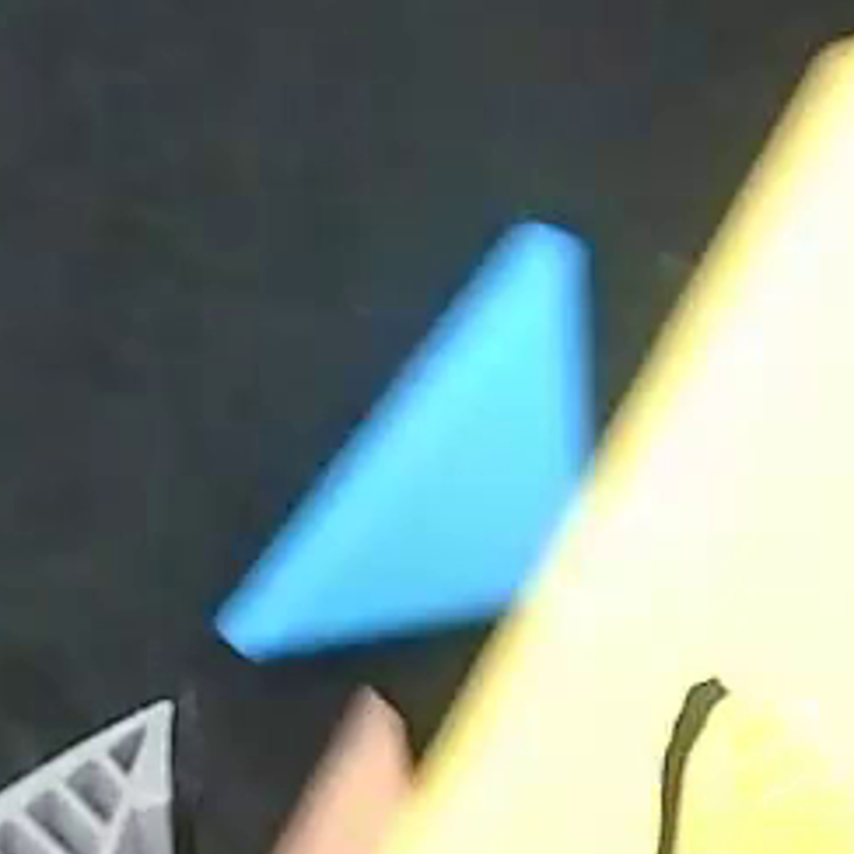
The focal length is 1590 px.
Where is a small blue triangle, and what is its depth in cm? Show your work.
Location: (428, 516)
Edges: (367, 414), (543, 547)
Span in the image = sqrt((543 - 367)^2 + (547 - 414)^2) = 221 px
Physical span ≈ 2.1 cm
Distance = focal length * physical span / span in the image = 1590 * 2.1 / 221 = 15.1 cm
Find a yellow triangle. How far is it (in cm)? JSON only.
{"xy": [778, 530], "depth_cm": 14.8}
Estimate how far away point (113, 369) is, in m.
0.146
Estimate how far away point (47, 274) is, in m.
0.144
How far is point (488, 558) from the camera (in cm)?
14.9
